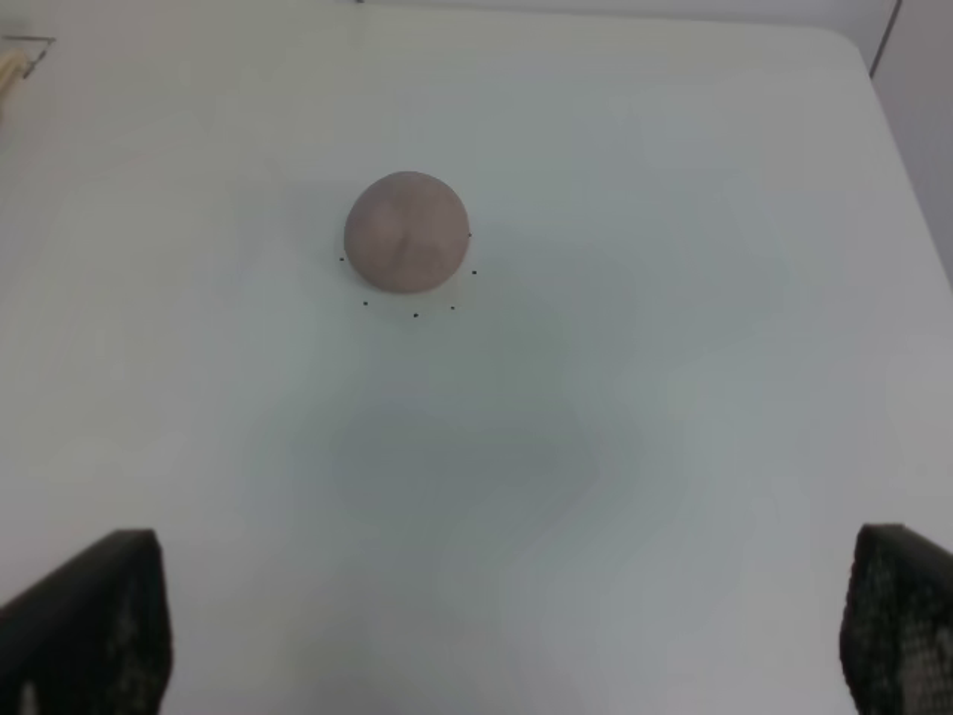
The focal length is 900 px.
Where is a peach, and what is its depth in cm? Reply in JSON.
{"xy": [405, 228], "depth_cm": 46.3}
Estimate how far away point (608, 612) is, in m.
0.378
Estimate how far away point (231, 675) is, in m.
0.357
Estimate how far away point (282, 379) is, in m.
0.453
